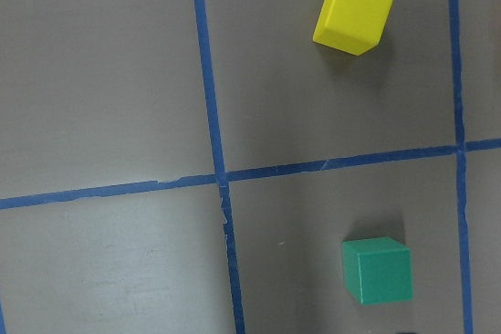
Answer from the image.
For my lab report, what is the width of the green block? (in mm) Number only.
63
Please report the distance between the lens and the green block. (in mm) Number only.
388
